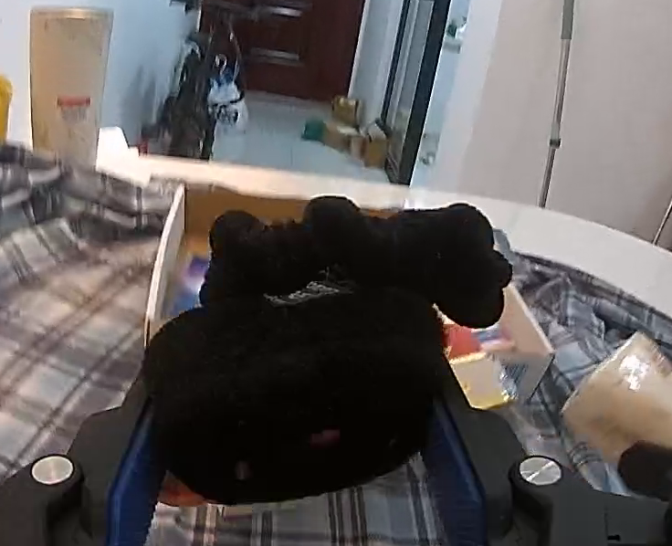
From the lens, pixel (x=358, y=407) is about 10 centimeters away.
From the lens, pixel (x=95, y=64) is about 46 centimeters away.
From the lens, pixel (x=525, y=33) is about 149 centimeters away.
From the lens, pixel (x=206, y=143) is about 205 centimeters away.
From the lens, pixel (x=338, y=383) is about 9 centimeters away.
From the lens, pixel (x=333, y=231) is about 10 centimeters away.
